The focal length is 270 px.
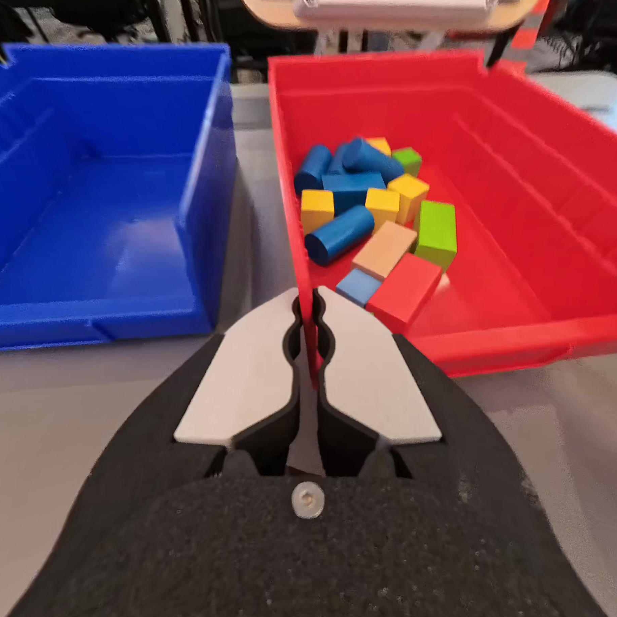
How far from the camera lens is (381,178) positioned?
0.26 metres

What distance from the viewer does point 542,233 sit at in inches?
8.30

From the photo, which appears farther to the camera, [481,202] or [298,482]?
[481,202]

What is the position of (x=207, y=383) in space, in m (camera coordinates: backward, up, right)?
(-0.077, -0.021, -0.028)

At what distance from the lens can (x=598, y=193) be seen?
0.17 metres

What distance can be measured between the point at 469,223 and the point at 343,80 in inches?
7.38

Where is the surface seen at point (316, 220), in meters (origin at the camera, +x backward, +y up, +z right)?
(-0.241, 0.078, 0.007)

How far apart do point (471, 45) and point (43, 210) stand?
4608mm

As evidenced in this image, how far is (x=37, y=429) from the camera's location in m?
0.17

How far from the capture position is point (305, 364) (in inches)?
7.59

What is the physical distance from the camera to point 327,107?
0.28 metres

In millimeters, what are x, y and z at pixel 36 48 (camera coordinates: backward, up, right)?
(-262, 245, -255)

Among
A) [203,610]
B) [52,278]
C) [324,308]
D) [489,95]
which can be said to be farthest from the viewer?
[489,95]

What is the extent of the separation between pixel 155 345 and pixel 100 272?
97mm

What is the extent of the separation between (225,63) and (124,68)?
0.12m

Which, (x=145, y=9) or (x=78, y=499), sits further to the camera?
(x=145, y=9)

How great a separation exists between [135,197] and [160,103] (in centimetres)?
11.1

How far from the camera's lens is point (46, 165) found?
0.29 metres

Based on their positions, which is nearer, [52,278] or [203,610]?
[203,610]

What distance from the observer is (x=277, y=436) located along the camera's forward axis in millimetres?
70

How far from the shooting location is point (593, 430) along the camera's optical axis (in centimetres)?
16.7

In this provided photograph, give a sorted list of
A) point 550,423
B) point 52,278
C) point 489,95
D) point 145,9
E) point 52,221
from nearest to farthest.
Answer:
point 550,423
point 52,278
point 489,95
point 52,221
point 145,9

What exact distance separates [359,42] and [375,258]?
409.2 cm
